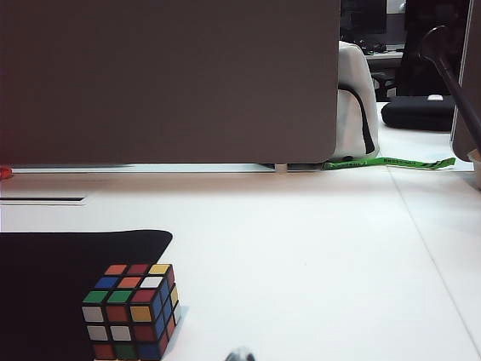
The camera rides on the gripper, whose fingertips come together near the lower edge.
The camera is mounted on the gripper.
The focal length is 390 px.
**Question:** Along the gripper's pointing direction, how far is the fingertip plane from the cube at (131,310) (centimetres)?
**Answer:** In the pointing direction, the distance still to close between the jaws and the cube at (131,310) is 15.0 cm.

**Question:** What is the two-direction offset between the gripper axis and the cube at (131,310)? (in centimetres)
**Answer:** Aligning the claw with the cube at (131,310) in the gripper's frame takes 10.8 cm to the left and 14.7 cm down.

